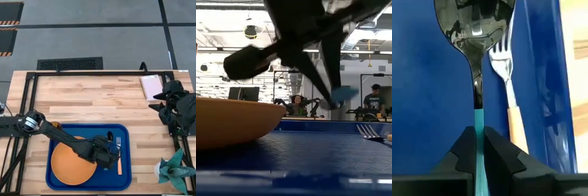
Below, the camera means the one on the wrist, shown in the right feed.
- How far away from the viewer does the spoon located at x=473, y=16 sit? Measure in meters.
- 0.092 m
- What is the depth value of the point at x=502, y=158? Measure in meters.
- 0.070 m
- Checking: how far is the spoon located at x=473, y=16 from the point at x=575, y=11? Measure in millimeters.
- 194 mm
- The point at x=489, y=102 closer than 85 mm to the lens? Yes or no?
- No
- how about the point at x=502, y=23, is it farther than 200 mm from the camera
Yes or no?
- No
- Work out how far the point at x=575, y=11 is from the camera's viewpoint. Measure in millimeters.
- 243 mm
